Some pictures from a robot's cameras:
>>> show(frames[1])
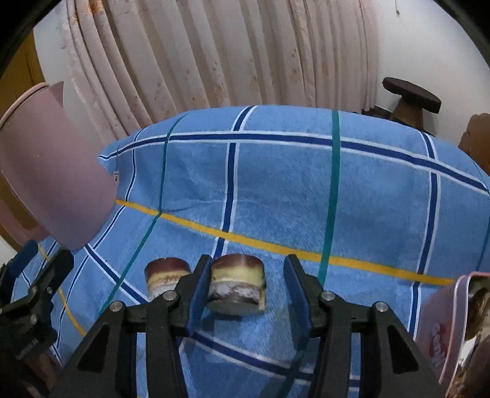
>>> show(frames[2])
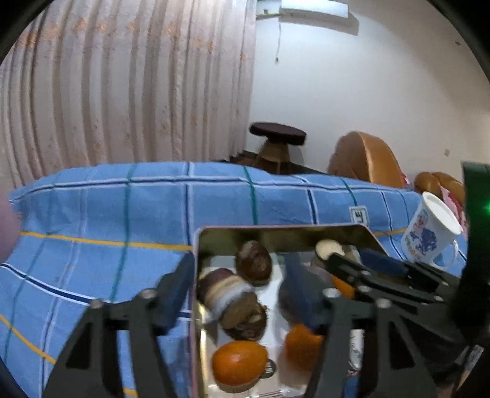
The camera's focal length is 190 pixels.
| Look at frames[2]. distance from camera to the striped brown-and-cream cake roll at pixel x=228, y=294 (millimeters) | 102 |
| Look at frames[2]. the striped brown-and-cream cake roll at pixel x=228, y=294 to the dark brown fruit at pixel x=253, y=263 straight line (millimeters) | 65 |
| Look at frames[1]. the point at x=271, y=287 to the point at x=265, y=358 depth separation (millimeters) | 28 |
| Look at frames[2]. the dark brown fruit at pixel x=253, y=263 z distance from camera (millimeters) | 164 |
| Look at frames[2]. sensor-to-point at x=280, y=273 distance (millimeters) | 186 |
